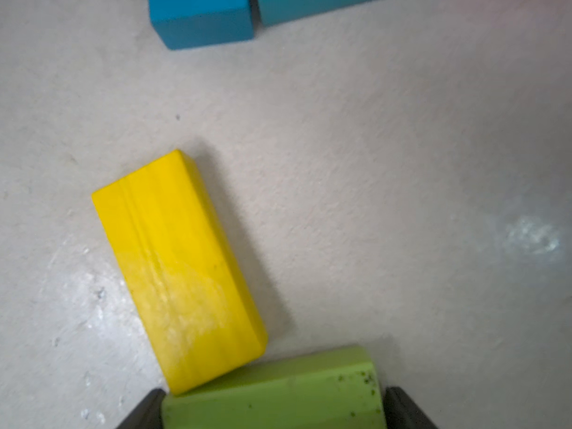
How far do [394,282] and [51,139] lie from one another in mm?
121

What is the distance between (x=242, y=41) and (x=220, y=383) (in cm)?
9.9

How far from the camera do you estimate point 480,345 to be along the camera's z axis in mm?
98

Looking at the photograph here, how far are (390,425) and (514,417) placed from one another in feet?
0.134

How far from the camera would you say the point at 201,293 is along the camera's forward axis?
8.7 cm

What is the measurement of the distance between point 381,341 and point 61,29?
0.469 feet

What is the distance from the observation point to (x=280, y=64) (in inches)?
4.11

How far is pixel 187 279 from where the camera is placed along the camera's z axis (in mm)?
88

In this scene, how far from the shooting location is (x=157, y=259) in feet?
0.289

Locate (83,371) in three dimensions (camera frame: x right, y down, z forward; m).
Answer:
(-0.068, 0.049, 0.101)

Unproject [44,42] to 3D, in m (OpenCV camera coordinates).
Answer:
(-0.082, -0.054, 0.107)

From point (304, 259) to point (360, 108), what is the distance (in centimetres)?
4.8

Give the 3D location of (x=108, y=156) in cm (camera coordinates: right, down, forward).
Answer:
(-5.9, -1.8, 10.4)

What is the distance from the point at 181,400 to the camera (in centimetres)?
8.3

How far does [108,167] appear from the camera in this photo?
0.104m

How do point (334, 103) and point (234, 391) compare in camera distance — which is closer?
point (234, 391)

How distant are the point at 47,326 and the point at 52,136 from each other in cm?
5.9

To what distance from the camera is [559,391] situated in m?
0.096

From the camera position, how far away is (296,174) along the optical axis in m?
0.102

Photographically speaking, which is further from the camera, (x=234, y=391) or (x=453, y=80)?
(x=453, y=80)
